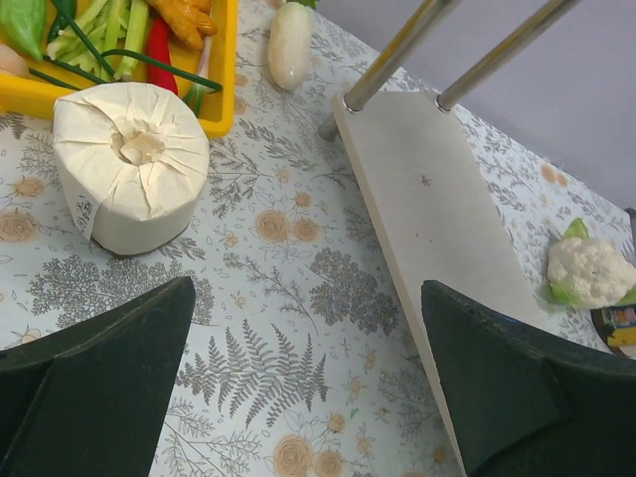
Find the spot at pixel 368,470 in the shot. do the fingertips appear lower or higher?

The fingertips are higher in the shot.

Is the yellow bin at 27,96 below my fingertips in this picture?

No.

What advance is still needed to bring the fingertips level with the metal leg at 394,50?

310 mm forward.

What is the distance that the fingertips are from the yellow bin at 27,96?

The yellow bin at 27,96 is 324 mm away.

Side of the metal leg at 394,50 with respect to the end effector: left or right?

Right, as far as I can tell.

